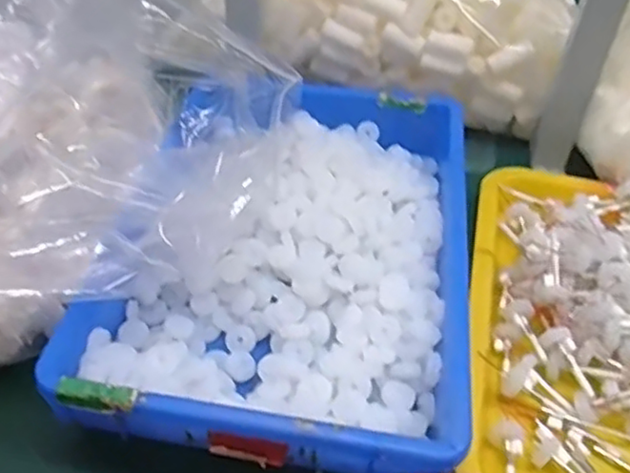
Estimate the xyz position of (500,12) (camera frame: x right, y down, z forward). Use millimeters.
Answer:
(170, -206, 620)

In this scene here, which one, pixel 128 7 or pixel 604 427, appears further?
pixel 128 7

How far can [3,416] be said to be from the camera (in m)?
0.405

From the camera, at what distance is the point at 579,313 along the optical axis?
45.1cm

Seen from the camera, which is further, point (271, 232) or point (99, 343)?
point (271, 232)

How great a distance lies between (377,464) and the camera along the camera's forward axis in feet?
1.184

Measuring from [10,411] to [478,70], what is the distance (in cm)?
48.2

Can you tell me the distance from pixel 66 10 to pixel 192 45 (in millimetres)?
101

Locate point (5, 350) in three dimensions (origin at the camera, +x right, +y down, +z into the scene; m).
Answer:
(-0.204, 0.075, 0.417)

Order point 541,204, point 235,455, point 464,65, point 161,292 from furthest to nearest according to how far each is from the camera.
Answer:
point 464,65
point 541,204
point 161,292
point 235,455

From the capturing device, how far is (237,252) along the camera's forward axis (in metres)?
0.486

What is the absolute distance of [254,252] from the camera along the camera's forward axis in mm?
489

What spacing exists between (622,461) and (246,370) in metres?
0.240

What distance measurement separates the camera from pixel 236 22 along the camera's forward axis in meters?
0.608

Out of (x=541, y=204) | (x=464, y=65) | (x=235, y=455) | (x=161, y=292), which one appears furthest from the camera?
(x=464, y=65)

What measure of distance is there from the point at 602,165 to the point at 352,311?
277 millimetres

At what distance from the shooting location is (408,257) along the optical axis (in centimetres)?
48.2

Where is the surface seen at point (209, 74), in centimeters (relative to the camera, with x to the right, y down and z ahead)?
(-8.8, -13.3, 53.7)

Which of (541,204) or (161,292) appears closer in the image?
(161,292)

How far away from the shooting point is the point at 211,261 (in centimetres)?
47.9

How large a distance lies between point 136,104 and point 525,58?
13.66 inches

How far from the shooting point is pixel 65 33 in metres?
0.488
